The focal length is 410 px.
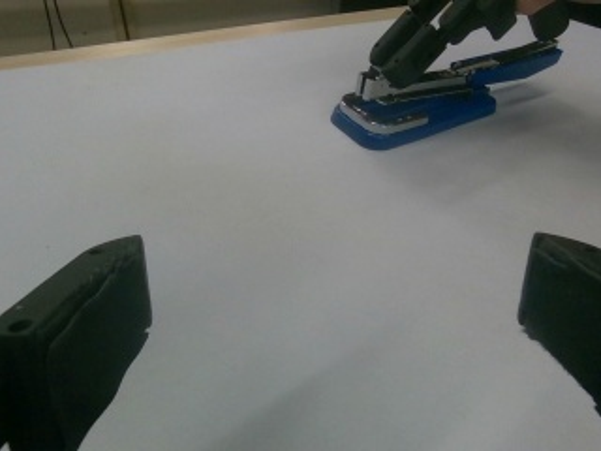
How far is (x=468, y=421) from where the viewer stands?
150 millimetres

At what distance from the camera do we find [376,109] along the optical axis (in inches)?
11.06

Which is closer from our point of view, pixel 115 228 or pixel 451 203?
pixel 115 228

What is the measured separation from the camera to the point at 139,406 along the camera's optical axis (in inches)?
5.71

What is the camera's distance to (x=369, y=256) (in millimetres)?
207

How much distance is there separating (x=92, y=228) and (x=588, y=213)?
0.282 meters

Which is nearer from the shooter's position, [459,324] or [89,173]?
[459,324]

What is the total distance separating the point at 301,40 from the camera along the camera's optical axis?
0.424 m

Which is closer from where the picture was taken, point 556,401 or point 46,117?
point 556,401

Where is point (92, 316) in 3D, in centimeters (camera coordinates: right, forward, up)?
(-3.6, 6.9, -1.6)

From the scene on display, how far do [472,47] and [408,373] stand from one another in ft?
1.332

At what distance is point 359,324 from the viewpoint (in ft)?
0.583

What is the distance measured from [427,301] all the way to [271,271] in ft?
0.242

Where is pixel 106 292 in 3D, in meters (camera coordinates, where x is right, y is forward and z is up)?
(-0.035, 0.073, -0.012)

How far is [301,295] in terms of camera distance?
0.187 meters

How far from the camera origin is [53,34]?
3.926 ft

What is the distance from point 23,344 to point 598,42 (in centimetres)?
62.3
